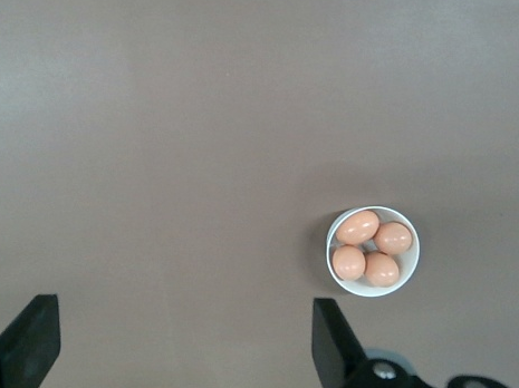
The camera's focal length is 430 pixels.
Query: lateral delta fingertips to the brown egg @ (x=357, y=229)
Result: right 189 mm
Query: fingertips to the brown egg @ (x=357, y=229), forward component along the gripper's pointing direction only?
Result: about 368 mm
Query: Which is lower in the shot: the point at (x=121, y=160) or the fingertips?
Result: the fingertips
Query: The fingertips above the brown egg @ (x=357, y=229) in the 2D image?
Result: no
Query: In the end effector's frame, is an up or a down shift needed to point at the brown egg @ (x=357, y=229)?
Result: down
